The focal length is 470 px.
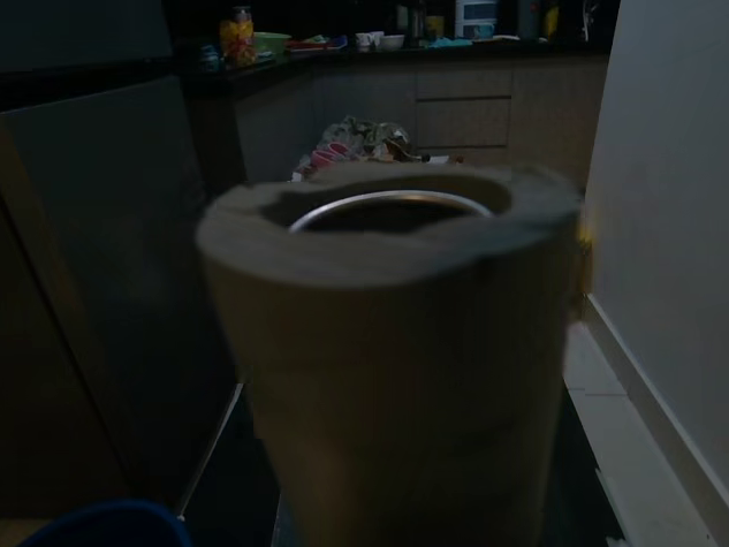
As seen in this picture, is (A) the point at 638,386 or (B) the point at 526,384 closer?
(B) the point at 526,384

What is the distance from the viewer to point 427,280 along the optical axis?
5.8 centimetres

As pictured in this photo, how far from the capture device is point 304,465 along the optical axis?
0.07 metres

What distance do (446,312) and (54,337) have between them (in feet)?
2.67

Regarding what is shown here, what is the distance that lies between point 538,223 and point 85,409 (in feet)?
2.92

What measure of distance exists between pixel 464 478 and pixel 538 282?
34mm

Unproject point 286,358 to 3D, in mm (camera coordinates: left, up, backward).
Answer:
(11, -12, -64)

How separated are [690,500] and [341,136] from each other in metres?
1.64

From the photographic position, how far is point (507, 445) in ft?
0.25

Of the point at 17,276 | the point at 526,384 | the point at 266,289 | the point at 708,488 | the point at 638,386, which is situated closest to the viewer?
the point at 266,289

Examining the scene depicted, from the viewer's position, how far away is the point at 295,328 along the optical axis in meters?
0.06

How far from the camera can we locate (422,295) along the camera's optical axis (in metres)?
0.06

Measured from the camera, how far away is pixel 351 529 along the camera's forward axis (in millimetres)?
77

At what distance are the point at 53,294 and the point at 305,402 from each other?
2.466ft

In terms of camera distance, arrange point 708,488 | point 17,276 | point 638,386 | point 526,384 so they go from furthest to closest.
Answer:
point 638,386
point 708,488
point 17,276
point 526,384

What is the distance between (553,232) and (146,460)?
37.30 inches

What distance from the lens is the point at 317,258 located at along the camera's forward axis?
0.06 metres

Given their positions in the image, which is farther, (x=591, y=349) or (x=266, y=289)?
(x=591, y=349)

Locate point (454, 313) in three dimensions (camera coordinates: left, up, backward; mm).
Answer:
(-12, -5, -61)

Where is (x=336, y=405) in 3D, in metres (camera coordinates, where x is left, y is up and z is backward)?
(0.004, -0.019, -0.066)

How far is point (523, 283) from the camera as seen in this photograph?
2.99 inches

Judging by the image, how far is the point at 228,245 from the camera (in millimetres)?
65

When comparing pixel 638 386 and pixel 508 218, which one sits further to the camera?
pixel 638 386
